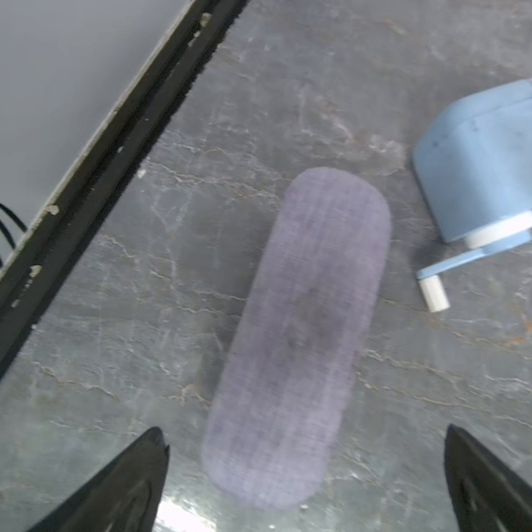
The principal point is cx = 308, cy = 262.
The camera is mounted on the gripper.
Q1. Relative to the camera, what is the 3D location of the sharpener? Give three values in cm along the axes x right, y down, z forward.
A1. (10.3, -5.4, 14.7)

